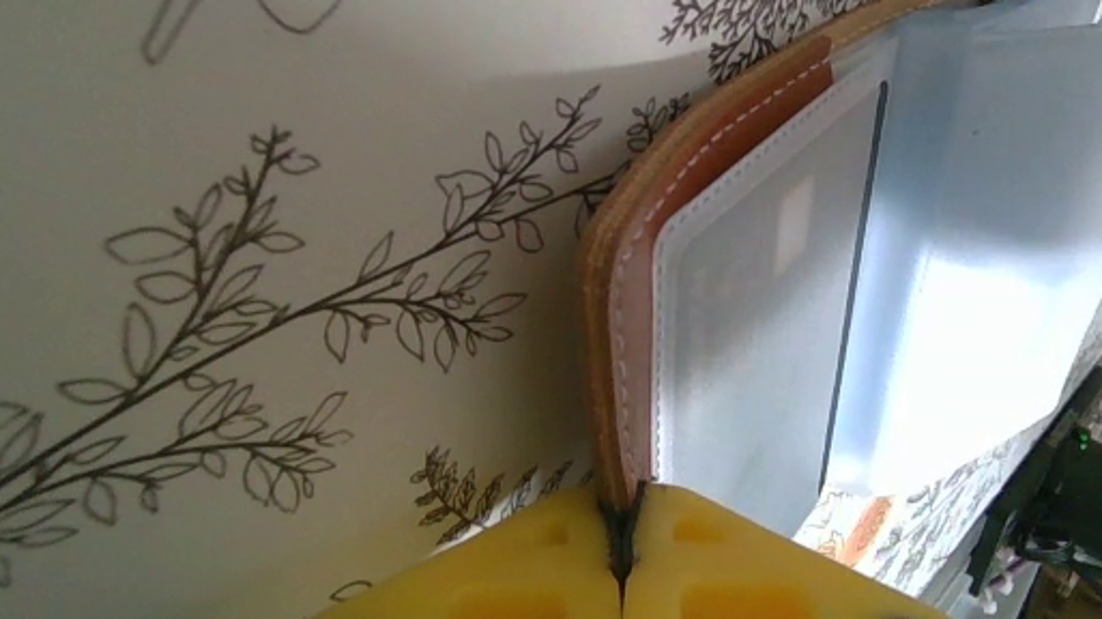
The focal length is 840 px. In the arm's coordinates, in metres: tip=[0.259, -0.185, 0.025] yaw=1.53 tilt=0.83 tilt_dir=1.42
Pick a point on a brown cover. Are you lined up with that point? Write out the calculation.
Brown cover: at (705, 142)
Spot straight below the gripper: (537, 470)
Error right in the image ≈ 0.017 m
Error up in the image ≈ 0.040 m
Image right, in the arm's axes = (cos(yaw), sin(yaw)) = (cos(1.53), sin(1.53)) = (0.041, 0.999)
Image up, in the arm's axes = (-sin(yaw), cos(yaw)) = (-0.999, 0.041)
Move = error right × image right + error up × image up = 0.017 × (0.041, 0.999) + 0.040 × (-0.999, 0.041) = (-0.039, 0.019) m
Target = tip + move = (0.259, -0.185) + (-0.039, 0.019) = (0.220, -0.166) m
Distance to move = √((-0.039)² + 0.019²) = 0.043 m
Lined up (within 0.02 m)? 0.043 ≥ 0.02, so no
